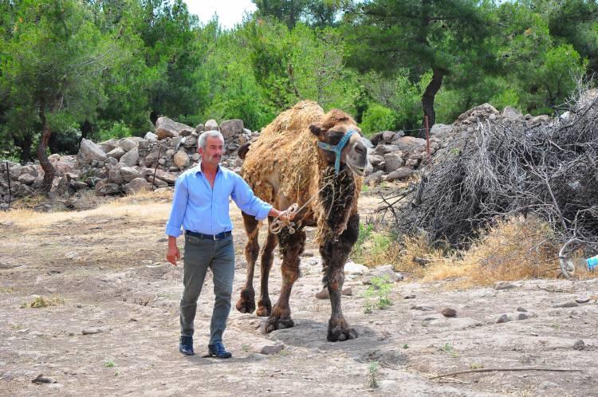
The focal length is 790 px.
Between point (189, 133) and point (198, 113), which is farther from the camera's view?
point (198, 113)

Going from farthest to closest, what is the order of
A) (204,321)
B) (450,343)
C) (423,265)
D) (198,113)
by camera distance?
(198,113)
(423,265)
(204,321)
(450,343)

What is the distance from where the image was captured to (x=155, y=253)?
15.3 meters

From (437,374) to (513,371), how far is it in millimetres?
567

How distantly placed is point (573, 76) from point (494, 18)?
64.7 feet

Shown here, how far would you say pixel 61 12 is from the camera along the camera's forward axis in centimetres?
2617

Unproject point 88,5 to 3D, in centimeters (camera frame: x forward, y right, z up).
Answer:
(3675, -979, 898)

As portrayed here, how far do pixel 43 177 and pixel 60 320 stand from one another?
2035cm

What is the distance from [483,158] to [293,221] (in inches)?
193

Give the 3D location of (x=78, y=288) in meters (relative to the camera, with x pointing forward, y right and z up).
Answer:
(11.96, -3.33, -1.37)

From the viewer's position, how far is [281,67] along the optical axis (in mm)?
38500

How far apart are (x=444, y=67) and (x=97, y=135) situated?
57.0 ft

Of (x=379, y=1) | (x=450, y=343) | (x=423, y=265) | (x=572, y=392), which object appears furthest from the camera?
(x=379, y=1)

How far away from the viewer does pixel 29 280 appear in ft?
42.5

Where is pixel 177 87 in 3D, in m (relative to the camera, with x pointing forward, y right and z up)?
(40.88, -6.28, 5.74)

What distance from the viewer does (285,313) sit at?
837cm

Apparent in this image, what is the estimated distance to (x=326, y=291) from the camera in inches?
397

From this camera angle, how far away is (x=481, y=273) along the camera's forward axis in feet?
33.9

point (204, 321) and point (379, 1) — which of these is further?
point (379, 1)

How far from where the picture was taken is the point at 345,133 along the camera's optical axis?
25.3 feet

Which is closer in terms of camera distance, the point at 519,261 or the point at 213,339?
the point at 213,339

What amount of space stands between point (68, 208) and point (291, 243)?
61.1 ft

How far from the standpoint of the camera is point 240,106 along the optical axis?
1588 inches
